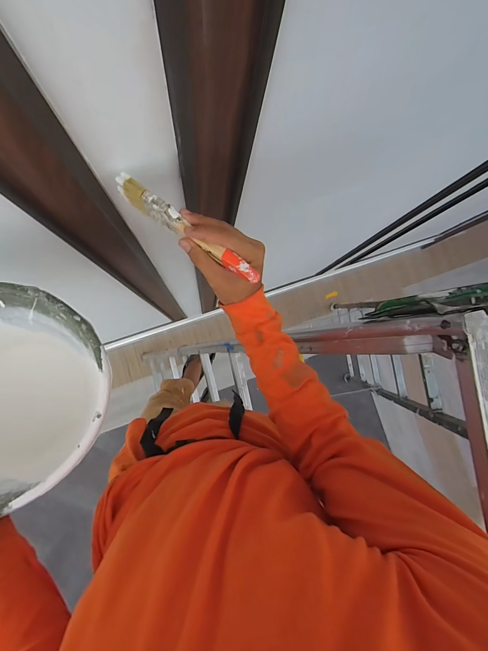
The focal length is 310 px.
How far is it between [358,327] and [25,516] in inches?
95.01

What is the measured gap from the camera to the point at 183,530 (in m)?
0.27

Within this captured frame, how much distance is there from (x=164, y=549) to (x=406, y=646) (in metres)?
0.17

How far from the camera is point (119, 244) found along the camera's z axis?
624 mm

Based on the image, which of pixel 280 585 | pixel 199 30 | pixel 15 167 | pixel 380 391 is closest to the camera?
pixel 280 585

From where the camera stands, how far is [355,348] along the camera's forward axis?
0.39m

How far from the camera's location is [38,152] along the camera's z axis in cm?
31.2

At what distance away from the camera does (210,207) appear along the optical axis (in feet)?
1.86

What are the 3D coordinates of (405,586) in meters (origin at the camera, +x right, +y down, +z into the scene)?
(0.101, 0.162, 0.192)

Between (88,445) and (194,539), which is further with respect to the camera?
(88,445)

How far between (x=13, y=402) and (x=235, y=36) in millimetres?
560

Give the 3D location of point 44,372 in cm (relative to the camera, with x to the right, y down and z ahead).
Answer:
(-33.7, 7.9, 52.1)

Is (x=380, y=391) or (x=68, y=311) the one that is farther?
(x=380, y=391)

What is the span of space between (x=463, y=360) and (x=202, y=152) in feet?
1.22

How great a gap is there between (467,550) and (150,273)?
32.69 inches

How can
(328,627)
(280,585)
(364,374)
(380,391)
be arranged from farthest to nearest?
(364,374) → (380,391) → (280,585) → (328,627)

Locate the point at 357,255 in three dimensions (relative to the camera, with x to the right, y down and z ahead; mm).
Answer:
(712, -438, 1922)

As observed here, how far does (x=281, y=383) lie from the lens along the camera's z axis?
0.41 metres

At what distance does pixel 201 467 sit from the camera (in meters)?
0.36

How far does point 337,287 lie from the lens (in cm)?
275.3

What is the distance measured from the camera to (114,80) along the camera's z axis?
0.848 ft

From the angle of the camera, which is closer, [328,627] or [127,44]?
[328,627]

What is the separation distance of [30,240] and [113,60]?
1371 millimetres
